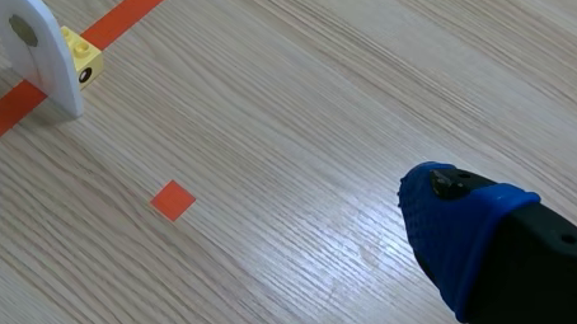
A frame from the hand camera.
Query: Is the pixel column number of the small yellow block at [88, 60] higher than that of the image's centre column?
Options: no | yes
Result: no
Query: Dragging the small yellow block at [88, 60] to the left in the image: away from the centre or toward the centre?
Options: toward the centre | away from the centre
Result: away from the centre
